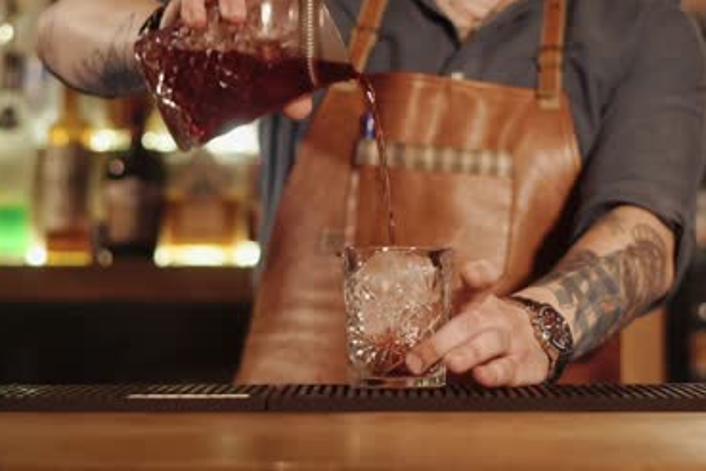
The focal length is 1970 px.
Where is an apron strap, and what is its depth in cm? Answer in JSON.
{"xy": [551, 46], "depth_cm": 192.0}
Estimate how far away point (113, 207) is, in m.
2.496
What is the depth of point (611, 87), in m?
1.930
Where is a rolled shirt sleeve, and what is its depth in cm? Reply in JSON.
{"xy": [655, 129], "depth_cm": 187.2}
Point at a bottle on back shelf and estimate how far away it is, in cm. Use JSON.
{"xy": [8, 182], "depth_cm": 262.2}
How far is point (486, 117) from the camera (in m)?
1.882
